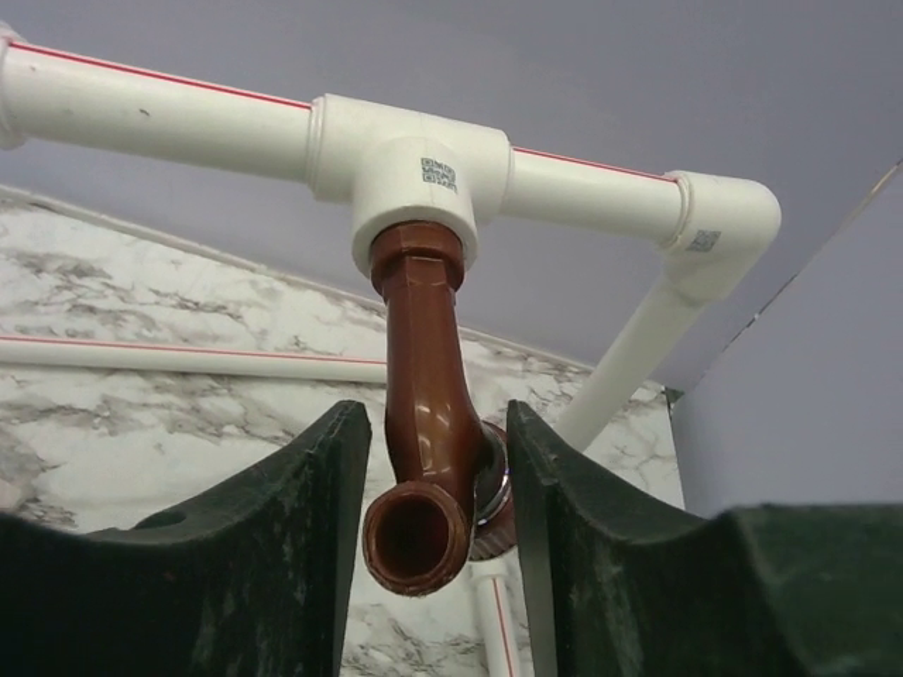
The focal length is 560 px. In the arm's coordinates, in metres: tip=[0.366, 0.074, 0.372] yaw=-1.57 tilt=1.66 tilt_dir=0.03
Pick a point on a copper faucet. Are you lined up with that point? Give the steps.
Copper faucet: at (446, 515)
Where the gripper would land if it went straight down: (434, 415)
Offset right in the picture ≈ -0.003 m
Offset up in the picture ≈ -0.043 m
Picture right, in the arm's axes = (cos(yaw), sin(yaw)) = (cos(-1.57), sin(-1.57)) = (0.001, -1.000)
Picture up, in the arm's axes = (-sin(yaw), cos(yaw)) = (1.000, 0.001)
Move = offset right * picture right + offset up * picture up = -0.003 * (0.001, -1.000) + (-0.043) * (1.000, 0.001) = (-0.043, 0.003) m
New position = tip + move = (0.366, 0.074) + (-0.043, 0.003) = (0.323, 0.077) m
Distance to move = sqrt((-0.043)^2 + 0.003^2) = 0.043 m
Lined up (within 0.02 m)? 0.043 >= 0.02, so no
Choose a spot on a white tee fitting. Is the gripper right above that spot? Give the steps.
White tee fitting: at (405, 165)
Where the gripper would land if it went straight down: (434, 415)
Offset right in the picture ≈ -0.020 m
Offset up in the picture ≈ 0.056 m
Picture right, in the arm's axes = (cos(yaw), sin(yaw)) = (cos(-1.57), sin(-1.57)) = (0.001, -1.000)
Picture up, in the arm's axes = (-sin(yaw), cos(yaw)) = (1.000, 0.001)
Move = offset right * picture right + offset up * picture up = -0.020 * (0.001, -1.000) + 0.056 * (1.000, 0.001) = (0.056, 0.020) m
New position = tip + move = (0.366, 0.074) + (0.056, 0.020) = (0.422, 0.094) m
Distance to move = sqrt(0.056^2 + 0.020^2) = 0.059 m
Lined up (within 0.02 m)? 0.059 >= 0.02, so no
